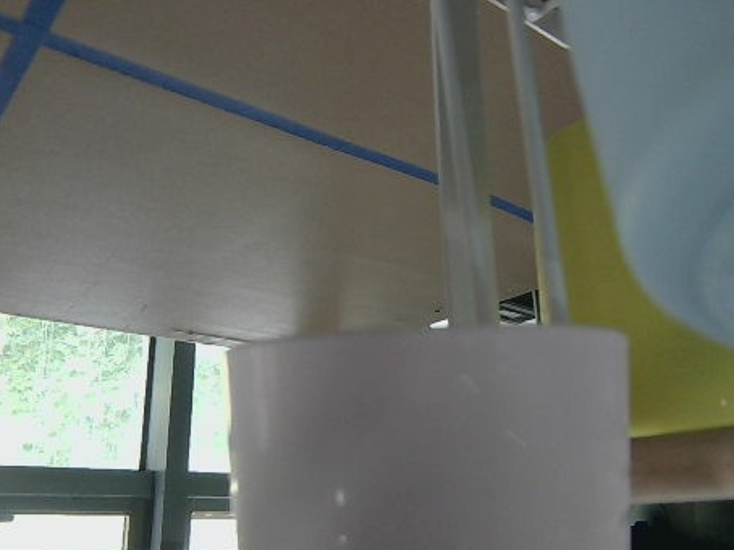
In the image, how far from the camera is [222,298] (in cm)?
59.2

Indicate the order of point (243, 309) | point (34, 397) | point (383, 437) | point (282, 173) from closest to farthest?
point (383, 437) < point (282, 173) < point (243, 309) < point (34, 397)

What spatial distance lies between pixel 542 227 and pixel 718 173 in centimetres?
7.9

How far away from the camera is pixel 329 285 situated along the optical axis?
0.57m

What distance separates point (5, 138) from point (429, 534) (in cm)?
33.3

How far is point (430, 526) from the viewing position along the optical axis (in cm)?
9.0

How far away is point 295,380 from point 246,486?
19 millimetres

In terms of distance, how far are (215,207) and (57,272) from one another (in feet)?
0.55

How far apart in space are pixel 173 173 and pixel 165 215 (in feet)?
0.19

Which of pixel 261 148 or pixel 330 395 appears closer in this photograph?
pixel 330 395

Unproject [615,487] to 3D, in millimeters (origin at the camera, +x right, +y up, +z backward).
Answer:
(34, -29, -101)

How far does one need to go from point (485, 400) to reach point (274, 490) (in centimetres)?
3.1

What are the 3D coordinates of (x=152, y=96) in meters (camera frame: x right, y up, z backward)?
(-0.092, 0.077, -0.324)

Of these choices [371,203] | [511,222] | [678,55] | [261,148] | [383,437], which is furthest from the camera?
[511,222]

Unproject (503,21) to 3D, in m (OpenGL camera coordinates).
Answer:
(0.051, 0.094, -0.278)

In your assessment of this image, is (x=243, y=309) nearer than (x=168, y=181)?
No

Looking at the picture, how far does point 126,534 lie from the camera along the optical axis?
2.03 meters

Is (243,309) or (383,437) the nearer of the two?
(383,437)

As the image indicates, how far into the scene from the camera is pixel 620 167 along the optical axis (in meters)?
0.07

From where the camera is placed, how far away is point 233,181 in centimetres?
40.2

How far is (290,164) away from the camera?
38.3cm

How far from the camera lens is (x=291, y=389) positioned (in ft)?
0.31

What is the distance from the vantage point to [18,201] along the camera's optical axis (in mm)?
419
